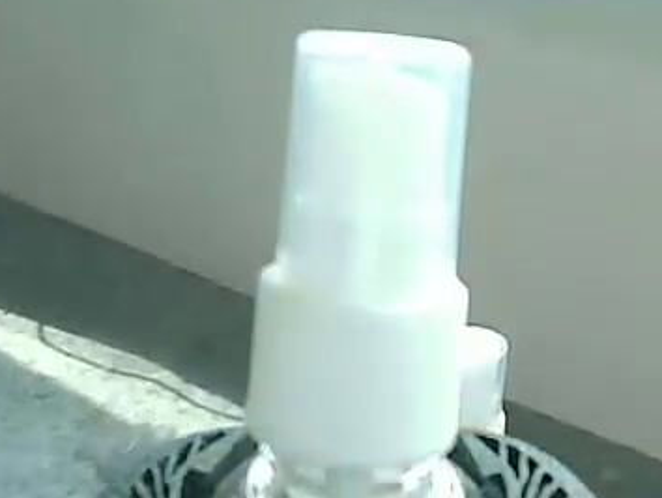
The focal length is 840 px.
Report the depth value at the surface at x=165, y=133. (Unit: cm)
Roughly 54.4 cm.
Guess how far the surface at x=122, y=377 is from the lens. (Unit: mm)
Roughly 449 mm.
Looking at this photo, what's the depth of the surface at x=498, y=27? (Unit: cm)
Roughly 41.0 cm.
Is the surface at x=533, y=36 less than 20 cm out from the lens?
Nope.
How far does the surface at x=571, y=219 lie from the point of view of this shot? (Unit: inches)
Roughly 16.5 in.
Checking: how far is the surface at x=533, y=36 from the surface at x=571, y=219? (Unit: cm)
Roughly 9.2 cm.
